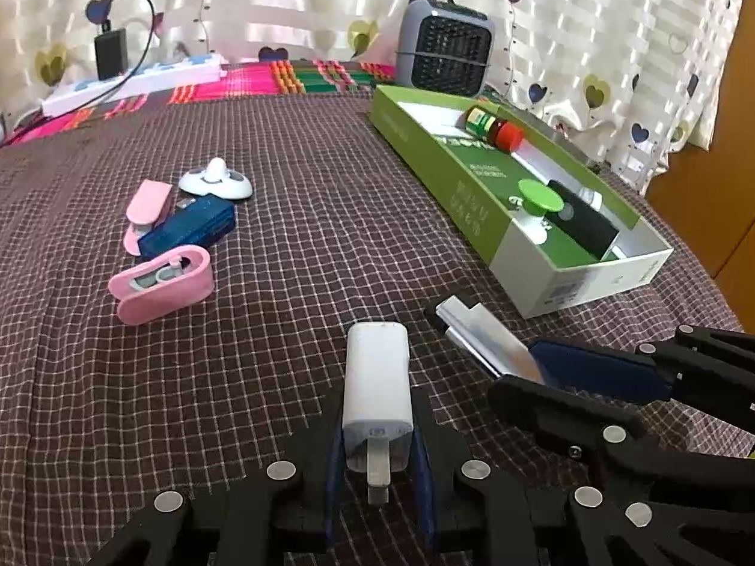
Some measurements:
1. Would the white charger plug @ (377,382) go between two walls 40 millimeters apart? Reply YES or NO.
YES.
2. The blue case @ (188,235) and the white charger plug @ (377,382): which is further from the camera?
blue case
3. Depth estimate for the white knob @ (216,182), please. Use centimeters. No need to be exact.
18
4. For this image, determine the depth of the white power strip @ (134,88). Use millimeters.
325
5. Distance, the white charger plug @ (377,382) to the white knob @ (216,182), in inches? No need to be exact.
6
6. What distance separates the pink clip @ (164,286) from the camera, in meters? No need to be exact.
0.13
